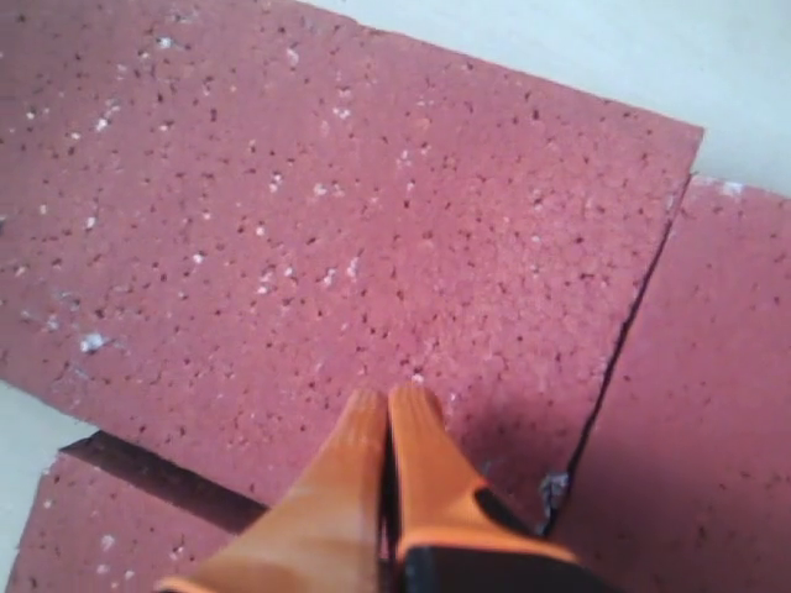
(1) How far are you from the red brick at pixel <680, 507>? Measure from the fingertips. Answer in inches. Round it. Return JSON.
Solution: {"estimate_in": 3}
